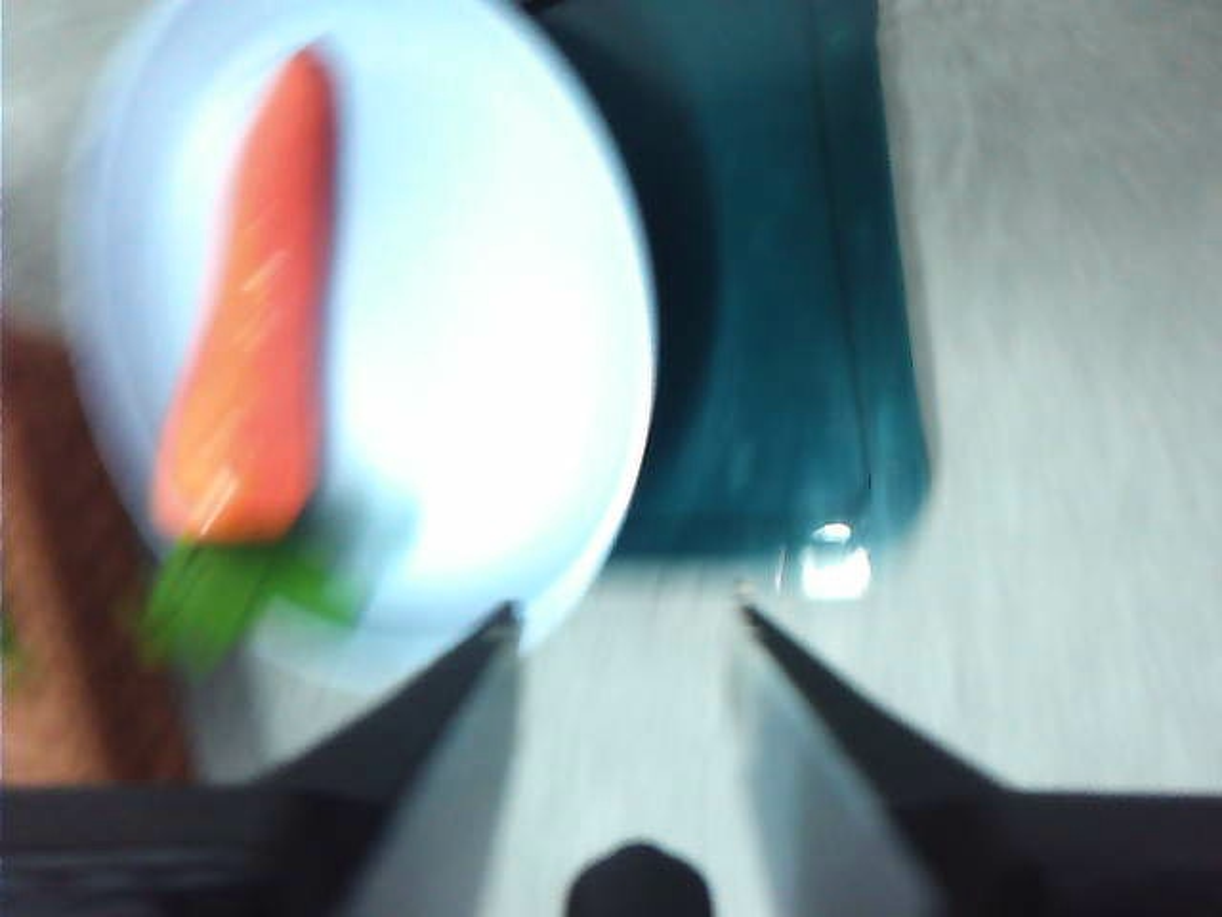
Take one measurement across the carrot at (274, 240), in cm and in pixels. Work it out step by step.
Physical size ≈ 13.8 cm
Edges: (224, 540), (306, 51)
Size in pixels = √((306 − 224)² + (540 − 51)²) = 496 px
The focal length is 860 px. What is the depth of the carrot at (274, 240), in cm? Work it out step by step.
Distance from the camera = focal length × physical size / size in pixels = 860 × 13.8 / 496 = 23.9 cm
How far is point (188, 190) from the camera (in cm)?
26.1
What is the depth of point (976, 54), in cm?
18.8
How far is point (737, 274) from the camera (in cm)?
21.8
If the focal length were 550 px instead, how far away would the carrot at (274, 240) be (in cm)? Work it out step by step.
Distance from the camera = focal length × physical size / size in pixels = 550 × 13.8 / 496 = 15.3 cm
